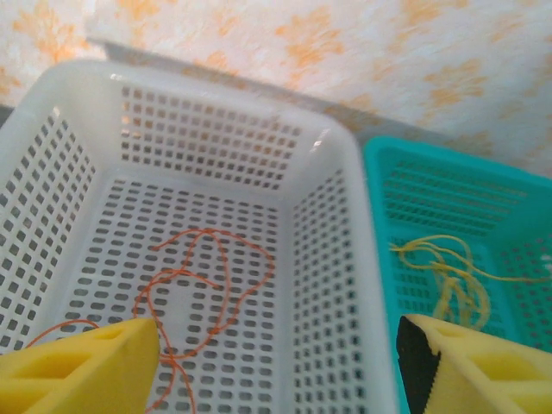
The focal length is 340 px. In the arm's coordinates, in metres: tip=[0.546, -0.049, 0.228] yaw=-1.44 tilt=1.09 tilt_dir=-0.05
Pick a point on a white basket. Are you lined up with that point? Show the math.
White basket: at (123, 157)
Where the gripper would land if lowered straight down: (191, 400)
Gap right in the image ≈ -0.096 m
Gap up in the image ≈ 0.207 m
Image right, in the arm's axes = (cos(yaw), sin(yaw)) = (cos(-1.44), sin(-1.44)) = (0.130, -0.991)
Image up, in the arm's axes = (-sin(yaw), cos(yaw)) = (0.991, 0.130)
Move = gap right * image right + gap up * image up = -0.096 * (0.130, -0.991) + 0.207 * (0.991, 0.130) = (0.193, 0.122) m
Target = tip + move = (0.546, -0.049) + (0.193, 0.122) = (0.739, 0.073) m
Length of the move = sqrt(0.193^2 + 0.122^2) = 0.228 m
Lined up (within 0.02 m)? 0.228 >= 0.02, so no
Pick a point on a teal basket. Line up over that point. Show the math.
Teal basket: at (428, 190)
Where the gripper would land if lowered straight down: (191, 400)
Gap right in the image ≈ 0.221 m
Gap up in the image ≈ 0.201 m
Image right, in the arm's axes = (cos(yaw), sin(yaw)) = (cos(-1.44), sin(-1.44)) = (0.130, -0.991)
Image up, in the arm's axes = (-sin(yaw), cos(yaw)) = (0.991, 0.130)
Move = gap right * image right + gap up * image up = 0.221 * (0.130, -0.991) + 0.201 * (0.991, 0.130) = (0.228, -0.193) m
Target = tip + move = (0.546, -0.049) + (0.228, -0.193) = (0.774, -0.242) m
Length of the move = sqrt(0.228^2 + (-0.193)^2) = 0.299 m
Lined up to begin with (within 0.02 m)? 0.299 >= 0.02, so no
